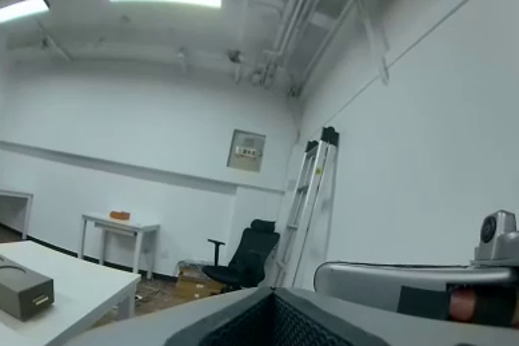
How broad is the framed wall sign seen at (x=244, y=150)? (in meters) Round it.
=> 0.46
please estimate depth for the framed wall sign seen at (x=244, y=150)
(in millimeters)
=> 2757
